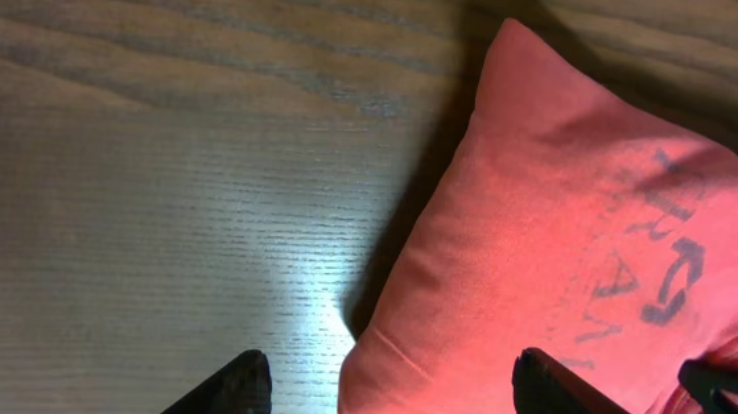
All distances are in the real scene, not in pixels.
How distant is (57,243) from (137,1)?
108 millimetres

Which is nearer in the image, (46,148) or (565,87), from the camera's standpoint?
(565,87)

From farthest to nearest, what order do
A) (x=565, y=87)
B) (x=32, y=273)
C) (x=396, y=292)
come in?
(x=32, y=273) > (x=396, y=292) > (x=565, y=87)

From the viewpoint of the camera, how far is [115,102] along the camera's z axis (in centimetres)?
17.4

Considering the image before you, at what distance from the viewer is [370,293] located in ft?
0.694

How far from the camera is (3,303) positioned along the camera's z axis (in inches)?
7.87

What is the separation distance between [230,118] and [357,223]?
7.0 cm

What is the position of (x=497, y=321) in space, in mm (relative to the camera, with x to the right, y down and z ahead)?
(51, 46, 167)

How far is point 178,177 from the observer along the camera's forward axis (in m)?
0.186

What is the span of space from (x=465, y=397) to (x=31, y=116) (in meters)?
0.205

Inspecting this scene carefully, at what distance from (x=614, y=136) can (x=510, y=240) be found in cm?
5.3

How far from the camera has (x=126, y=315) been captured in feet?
0.677

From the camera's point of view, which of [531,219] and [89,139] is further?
[89,139]

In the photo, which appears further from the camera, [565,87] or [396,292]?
[396,292]

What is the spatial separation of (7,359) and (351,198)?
0.594ft

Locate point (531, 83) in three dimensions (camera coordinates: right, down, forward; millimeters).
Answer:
(58, -44, 151)

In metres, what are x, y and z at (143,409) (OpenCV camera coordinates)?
(-0.117, 0.106, 0.225)

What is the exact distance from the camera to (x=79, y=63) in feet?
0.554

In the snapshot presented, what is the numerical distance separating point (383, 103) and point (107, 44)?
0.349 feet

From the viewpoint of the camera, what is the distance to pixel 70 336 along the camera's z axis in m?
0.208

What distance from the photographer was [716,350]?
7.43 inches

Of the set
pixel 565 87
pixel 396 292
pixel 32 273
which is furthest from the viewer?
pixel 32 273

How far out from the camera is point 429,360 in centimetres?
16.7
